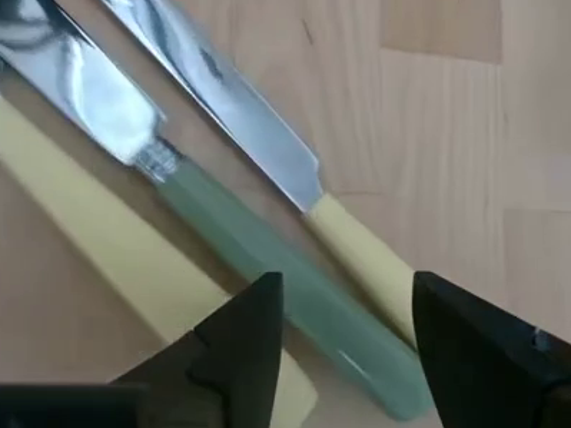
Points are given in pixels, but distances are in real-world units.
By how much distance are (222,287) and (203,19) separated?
7.1cm

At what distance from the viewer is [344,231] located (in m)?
0.13

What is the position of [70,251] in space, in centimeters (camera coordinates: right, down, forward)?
(-5.1, 0.9, 11.2)

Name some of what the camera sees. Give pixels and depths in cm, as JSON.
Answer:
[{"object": "pale green handle", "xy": [296, 284], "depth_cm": 12.2}]

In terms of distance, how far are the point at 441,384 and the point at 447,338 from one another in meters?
0.01

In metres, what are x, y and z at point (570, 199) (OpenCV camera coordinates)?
(0.100, -0.005, 0.158)

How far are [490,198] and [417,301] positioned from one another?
0.06 metres

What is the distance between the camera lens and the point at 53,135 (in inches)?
4.43

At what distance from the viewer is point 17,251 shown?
109mm

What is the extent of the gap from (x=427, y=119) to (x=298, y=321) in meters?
0.07

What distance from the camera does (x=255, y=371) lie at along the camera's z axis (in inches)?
2.93

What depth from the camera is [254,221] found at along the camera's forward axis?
121mm

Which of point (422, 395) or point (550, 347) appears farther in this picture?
point (422, 395)

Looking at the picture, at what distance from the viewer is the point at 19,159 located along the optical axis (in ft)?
0.35

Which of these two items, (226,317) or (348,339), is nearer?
(226,317)

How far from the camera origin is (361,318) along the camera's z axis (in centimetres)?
12.7

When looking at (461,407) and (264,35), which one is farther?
(264,35)

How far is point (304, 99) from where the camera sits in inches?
5.15
